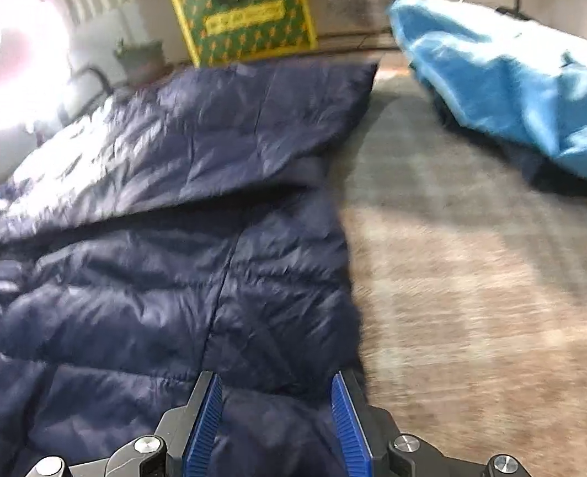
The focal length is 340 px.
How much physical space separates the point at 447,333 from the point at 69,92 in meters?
1.216

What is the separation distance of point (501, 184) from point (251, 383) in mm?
219

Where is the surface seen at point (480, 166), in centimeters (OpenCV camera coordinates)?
(14.5, -6.1, 23.1)

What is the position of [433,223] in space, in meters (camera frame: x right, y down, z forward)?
(0.086, -0.012, 0.196)

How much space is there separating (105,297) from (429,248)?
193 millimetres

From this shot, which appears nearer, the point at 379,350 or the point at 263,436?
the point at 263,436

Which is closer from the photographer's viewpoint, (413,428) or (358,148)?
(413,428)

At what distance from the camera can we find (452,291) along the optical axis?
0.528 feet

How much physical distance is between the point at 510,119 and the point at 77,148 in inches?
19.09

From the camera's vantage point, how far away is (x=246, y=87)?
0.343 m

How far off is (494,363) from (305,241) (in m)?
0.110

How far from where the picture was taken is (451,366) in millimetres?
134

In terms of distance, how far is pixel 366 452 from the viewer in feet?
0.226

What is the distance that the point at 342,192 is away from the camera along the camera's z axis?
0.226 m

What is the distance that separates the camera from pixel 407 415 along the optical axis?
0.122m

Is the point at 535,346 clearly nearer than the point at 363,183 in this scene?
Yes

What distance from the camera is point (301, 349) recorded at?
0.132 metres

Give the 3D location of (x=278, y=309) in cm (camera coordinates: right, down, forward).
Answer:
(-0.6, 3.1, 14.5)

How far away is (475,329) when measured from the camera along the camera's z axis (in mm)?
144

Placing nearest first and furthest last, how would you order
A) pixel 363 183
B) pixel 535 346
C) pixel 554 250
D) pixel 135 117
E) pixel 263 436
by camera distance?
1. pixel 263 436
2. pixel 535 346
3. pixel 554 250
4. pixel 363 183
5. pixel 135 117

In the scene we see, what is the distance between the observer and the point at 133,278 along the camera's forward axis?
184 mm

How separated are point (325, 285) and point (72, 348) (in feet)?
0.480

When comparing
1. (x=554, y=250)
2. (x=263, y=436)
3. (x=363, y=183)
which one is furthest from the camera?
(x=363, y=183)
